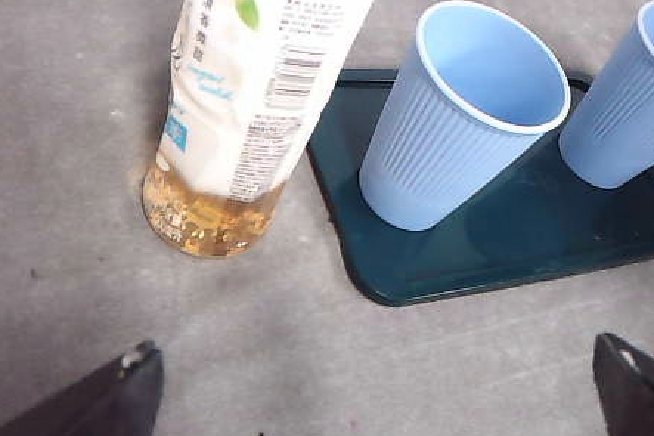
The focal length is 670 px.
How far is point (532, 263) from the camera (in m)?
0.404
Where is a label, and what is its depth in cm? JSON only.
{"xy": [262, 40], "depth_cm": 22.0}
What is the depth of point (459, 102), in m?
0.295
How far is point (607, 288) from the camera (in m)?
0.422
